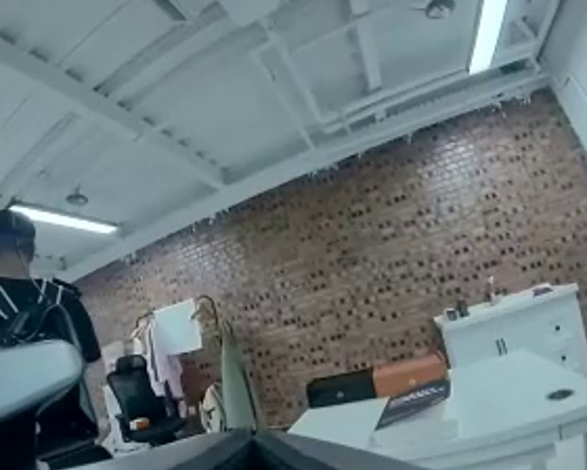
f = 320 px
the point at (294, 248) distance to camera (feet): 10.0
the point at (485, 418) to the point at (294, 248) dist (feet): 8.3
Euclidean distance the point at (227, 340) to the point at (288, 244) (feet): 3.6
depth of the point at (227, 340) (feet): 8.7
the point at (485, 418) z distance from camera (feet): 1.9
